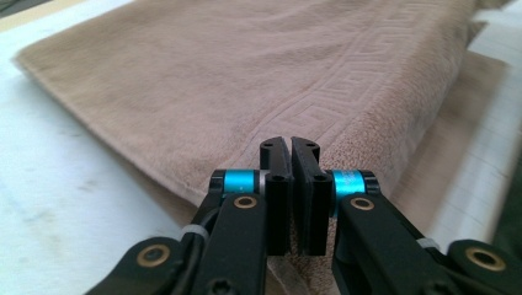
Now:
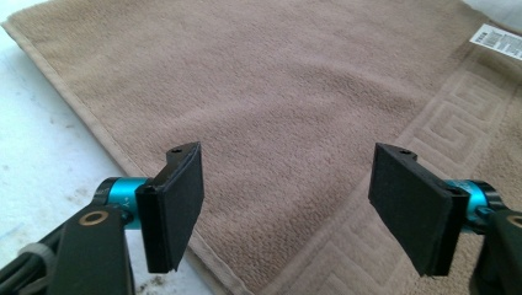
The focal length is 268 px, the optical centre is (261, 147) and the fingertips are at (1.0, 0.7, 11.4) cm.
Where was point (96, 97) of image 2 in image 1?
[92, 106]
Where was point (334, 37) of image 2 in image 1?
[280, 33]
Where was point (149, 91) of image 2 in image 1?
[134, 99]
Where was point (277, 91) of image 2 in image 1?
[232, 80]
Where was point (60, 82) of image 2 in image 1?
[64, 97]
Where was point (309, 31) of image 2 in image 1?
[260, 35]
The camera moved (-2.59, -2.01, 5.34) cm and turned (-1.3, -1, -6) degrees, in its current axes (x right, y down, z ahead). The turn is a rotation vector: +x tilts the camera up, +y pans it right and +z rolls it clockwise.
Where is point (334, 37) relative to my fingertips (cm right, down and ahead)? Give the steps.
In image 1: (280, 33)
Lens distortion: small
With the camera's turn undone = (280, 33) rotated by (1.3, 1, 6) degrees = (297, 28)
Shift in x = 297 - 334 = -37 px
Pixels from centre = 297 - 261 = 36 px
Depth = (focal length * move right - pixels from centre * move ahead) / shift = (268 * (-2.59) - 36 * 5.34) / (-37) = (-694.12 - 192.24) / (-37) = -886.36 / (-37) = 24.0 cm
Right of the camera = (x - centre x) * depth / focal length = (334 - 261) * 24.0 / 268 = 6.5 cm
Down from the camera = (y - centre y) * depth / focal length = (37 - 147) * 24.0 / 268 = -9.9 cm
Offset = (right, down, depth) - fingertips = (6.5, -9.9, 24.0) - (1.0, 0.7, 11.4) = (5.5, -10.6, 12.6) cm
Would closing now pinch that exact spot? no
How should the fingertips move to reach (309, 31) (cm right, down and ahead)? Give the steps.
In image 1: (260, 35)
Lens distortion: small
With the camera's turn undone = (260, 35) rotated by (1.3, 1, 6) degrees = (277, 29)
Shift in x = 277 - 309 = -32 px
Pixels from centre = 277 - 261 = 16 px
Depth = (focal length * move right - pixels from centre * move ahead) / shift = (268 * (-2.59) - 16 * 5.34) / (-32) = (-694.12 - 85.44) / (-32) = -779.56 / (-32) = 24.4 cm
Right of the camera = (x - centre x) * depth / focal length = (309 - 261) * 24.4 / 268 = 4.4 cm
Down from the camera = (y - centre y) * depth / focal length = (31 - 147) * 24.4 / 268 = -10.6 cm
Offset = (right, down, depth) - fingertips = (4.4, -10.6, 24.4) - (1.0, 0.7, 11.4) = (3.4, -11.3, 13.0) cm
Would closing now pinch that exact spot? no
